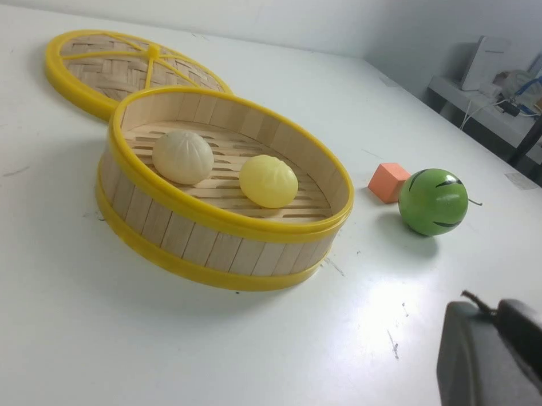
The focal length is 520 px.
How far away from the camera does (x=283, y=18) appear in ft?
3.200

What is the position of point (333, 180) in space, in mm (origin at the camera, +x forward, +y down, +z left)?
(516, -23, -63)

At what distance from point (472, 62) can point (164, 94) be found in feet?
3.820

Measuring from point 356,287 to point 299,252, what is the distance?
0.306 feet

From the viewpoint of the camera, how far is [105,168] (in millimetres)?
422

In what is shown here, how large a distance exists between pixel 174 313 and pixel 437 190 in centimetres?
32.8

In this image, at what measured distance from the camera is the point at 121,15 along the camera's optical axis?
2.562 ft

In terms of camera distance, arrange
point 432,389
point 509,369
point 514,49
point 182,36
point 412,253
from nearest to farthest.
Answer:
1. point 509,369
2. point 432,389
3. point 412,253
4. point 182,36
5. point 514,49

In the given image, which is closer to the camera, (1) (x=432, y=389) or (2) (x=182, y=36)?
(1) (x=432, y=389)

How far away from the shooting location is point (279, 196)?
462 millimetres

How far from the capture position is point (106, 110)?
1.755ft

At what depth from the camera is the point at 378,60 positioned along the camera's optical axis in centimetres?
124.0

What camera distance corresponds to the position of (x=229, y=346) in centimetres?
36.0

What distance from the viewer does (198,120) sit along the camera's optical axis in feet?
1.799

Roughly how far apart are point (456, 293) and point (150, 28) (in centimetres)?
59.7

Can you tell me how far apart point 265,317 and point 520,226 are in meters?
0.508

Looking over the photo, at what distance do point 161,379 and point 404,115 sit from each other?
0.784 metres

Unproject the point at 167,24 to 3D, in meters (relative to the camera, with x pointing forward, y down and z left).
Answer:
(0.838, -0.285, 0.164)

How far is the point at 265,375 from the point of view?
0.351m

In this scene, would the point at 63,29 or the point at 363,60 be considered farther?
the point at 363,60

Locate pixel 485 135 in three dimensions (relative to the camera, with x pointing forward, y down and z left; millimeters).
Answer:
(1444, -189, -602)

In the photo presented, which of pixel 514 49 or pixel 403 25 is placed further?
pixel 514 49

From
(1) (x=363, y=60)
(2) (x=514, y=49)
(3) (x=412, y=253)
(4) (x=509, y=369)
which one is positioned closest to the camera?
(4) (x=509, y=369)
